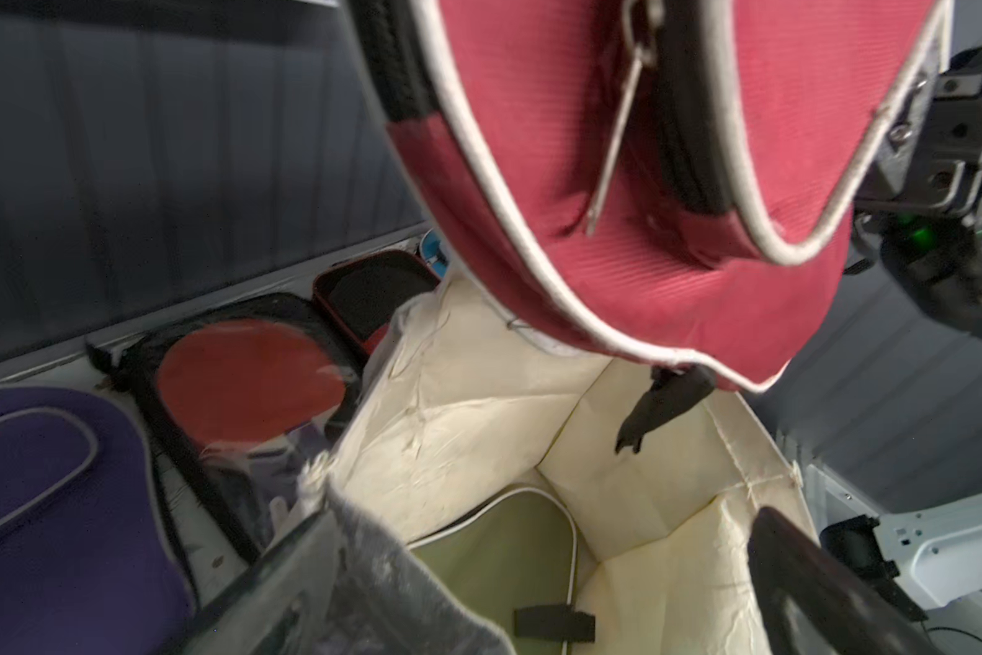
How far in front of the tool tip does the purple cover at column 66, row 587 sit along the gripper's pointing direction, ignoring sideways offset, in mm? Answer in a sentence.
Depth-wise, along the approach, the purple cover at column 66, row 587 lies in front of the fingers by 109mm.
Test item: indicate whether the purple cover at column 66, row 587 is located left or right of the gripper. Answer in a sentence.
With the gripper as reference, the purple cover at column 66, row 587 sits to the left.
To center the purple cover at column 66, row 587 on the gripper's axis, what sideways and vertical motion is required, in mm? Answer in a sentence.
To center the purple cover at column 66, row 587 on the tool axis, the gripper moves 327mm left and 212mm down.
